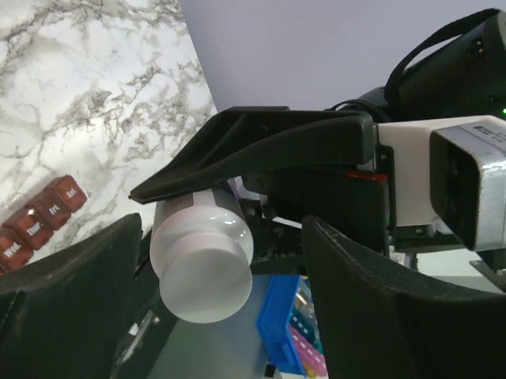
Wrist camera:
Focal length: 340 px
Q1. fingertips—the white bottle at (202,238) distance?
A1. 1.4 cm

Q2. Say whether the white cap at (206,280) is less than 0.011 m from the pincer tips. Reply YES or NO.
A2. NO

